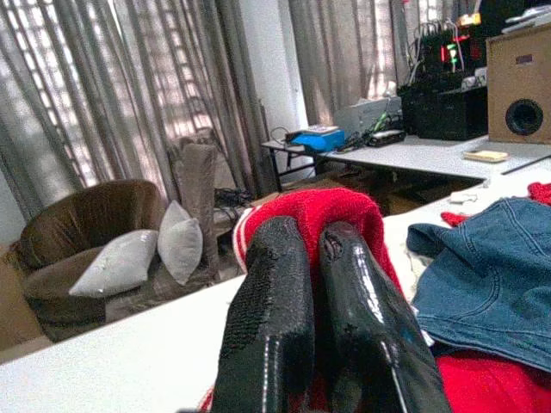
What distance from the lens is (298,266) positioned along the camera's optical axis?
2.80 inches

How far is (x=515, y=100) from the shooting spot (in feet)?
3.49

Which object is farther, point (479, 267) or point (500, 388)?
point (479, 267)

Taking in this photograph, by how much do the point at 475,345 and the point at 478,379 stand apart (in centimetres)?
3.4

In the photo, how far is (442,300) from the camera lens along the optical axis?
41.2cm

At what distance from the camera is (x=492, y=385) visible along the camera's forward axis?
29.2 centimetres

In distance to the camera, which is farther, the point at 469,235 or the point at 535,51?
the point at 535,51

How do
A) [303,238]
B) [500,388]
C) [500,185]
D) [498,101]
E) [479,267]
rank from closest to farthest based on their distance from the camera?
[303,238], [500,388], [479,267], [500,185], [498,101]

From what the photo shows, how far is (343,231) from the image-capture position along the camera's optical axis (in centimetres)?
8.4

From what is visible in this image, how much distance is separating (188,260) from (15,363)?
0.76m

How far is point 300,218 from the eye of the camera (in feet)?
0.30

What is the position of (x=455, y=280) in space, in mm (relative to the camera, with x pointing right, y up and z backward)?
(223, -91, -447)

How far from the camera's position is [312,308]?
0.06 meters

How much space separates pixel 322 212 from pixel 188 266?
1.30 m

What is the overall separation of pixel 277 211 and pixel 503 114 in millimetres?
1268

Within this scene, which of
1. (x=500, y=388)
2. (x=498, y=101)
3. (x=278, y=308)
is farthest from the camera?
(x=498, y=101)

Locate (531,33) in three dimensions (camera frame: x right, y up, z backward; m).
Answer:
(0.700, 0.484, -0.976)

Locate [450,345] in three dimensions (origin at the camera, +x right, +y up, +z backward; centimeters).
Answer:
(16.3, -13.0, -33.5)

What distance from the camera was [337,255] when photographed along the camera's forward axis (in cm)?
7.5

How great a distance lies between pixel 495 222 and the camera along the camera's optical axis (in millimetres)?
503

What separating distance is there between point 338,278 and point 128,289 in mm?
1327

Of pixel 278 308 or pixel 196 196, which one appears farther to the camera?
pixel 196 196

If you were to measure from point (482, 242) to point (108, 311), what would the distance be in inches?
47.01
